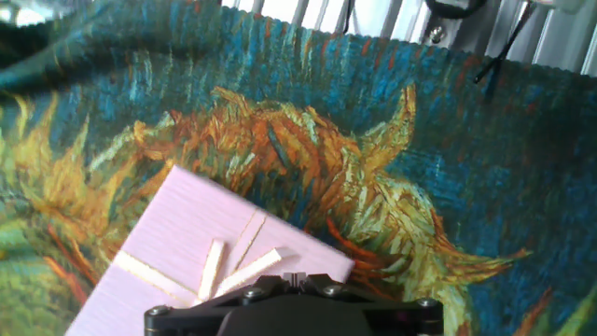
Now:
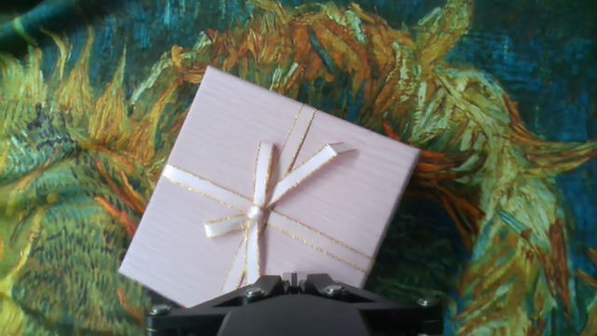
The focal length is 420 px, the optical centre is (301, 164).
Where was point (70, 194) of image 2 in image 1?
[18, 252]
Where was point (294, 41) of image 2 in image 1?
[253, 133]
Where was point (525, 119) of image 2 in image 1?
[448, 232]
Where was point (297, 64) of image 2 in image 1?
[253, 155]
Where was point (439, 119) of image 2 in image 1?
[375, 222]
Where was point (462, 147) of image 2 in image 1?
[391, 251]
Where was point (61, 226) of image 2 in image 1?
[5, 280]
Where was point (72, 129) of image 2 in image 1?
[27, 188]
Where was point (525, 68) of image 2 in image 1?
[453, 187]
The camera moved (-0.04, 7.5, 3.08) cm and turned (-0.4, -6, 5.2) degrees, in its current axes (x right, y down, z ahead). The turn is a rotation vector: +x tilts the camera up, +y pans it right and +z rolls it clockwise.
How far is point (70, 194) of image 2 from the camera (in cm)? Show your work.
Match in image 1: (18, 252)
Lens distortion: small
Corrected for the turn = (18, 252) rotated by (0.4, 6, -5.2) degrees = (86, 266)
Shift in y = 266 − 194 = 72 px
Pixels from centre = 266 − 164 = 102 px
Depth = (focal length × move down − pixels from centre × move ahead) ÷ shift = (420 × 7.5 − 102 × 3.08) ÷ 72 = (3150 − 314.16) ÷ 72 = 2835.84 ÷ 72 = 39.4 cm
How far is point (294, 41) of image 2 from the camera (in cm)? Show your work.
Match in image 1: (253, 133)
Lens distortion: small
Corrected for the turn = (253, 133) rotated by (0.4, 6, -5.2) degrees = (294, 133)
Shift in y = 133 − 41 = 92 px
Pixels from centre = 133 − 164 = -31 px
Depth = (focal length × move down − pixels from centre × move ahead) ÷ shift = (420 × 7.5 − (-31) × 3.08) ÷ 92 = (3150 − (-95.48)) ÷ 92 = 3245.48 ÷ 92 = 35.3 cm
